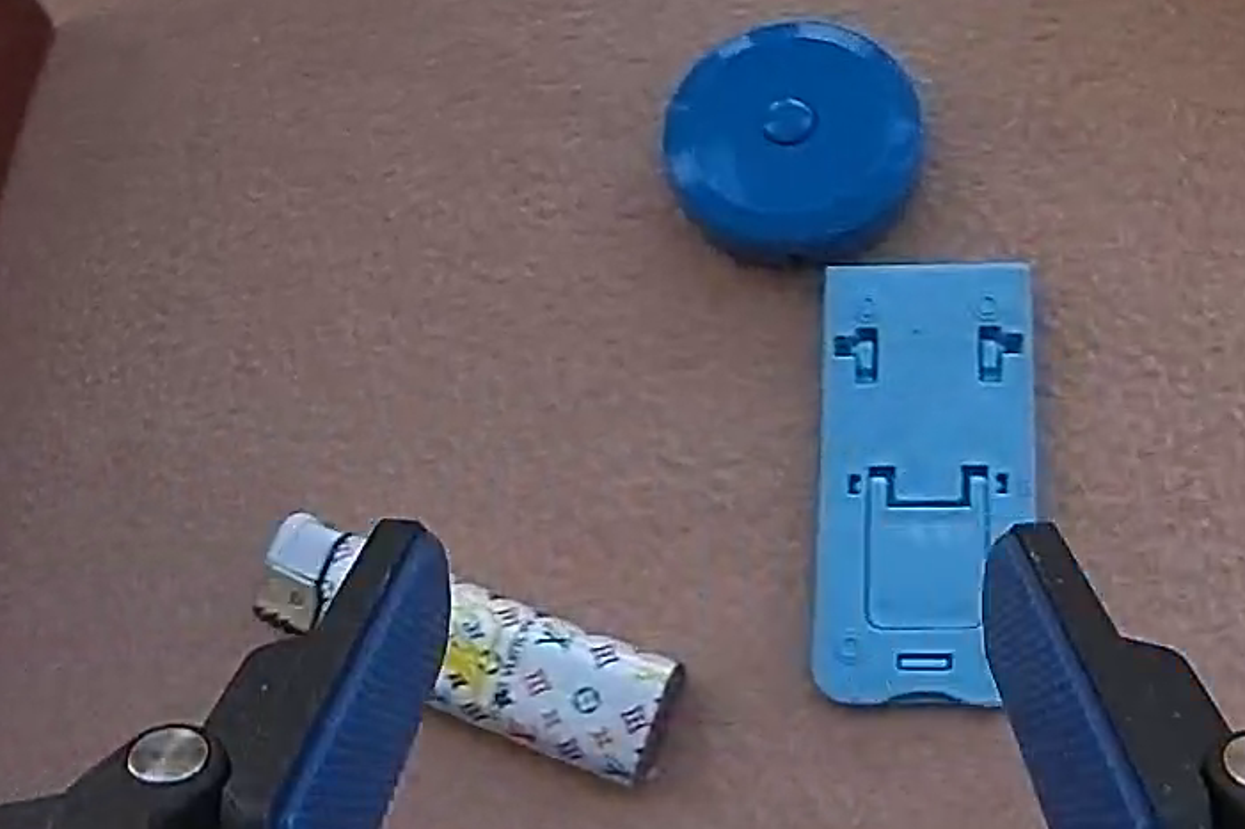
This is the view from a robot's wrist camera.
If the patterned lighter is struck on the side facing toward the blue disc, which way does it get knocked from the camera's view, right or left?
Left.

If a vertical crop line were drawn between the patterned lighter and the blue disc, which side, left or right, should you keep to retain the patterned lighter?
Left.

